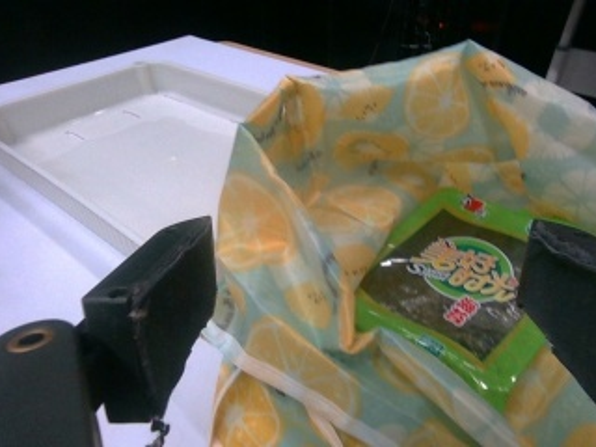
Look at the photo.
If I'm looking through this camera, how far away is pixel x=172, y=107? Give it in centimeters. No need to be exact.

Approximately 47 cm.

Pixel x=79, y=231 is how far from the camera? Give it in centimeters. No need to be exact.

Maybe 31 cm.

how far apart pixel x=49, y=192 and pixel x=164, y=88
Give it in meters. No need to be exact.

That's roughly 0.22 m.

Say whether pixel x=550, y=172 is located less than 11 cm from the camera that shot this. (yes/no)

No

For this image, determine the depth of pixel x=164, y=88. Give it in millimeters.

492 mm, roughly.

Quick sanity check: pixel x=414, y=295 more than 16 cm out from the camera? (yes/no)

Yes

